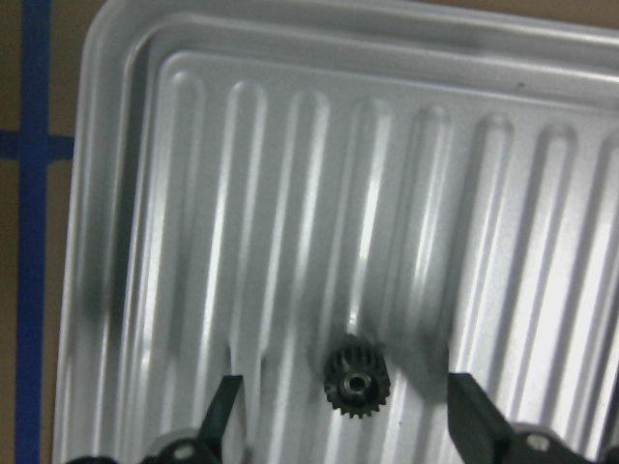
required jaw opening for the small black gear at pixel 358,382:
2 centimetres
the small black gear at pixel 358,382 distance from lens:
15 centimetres
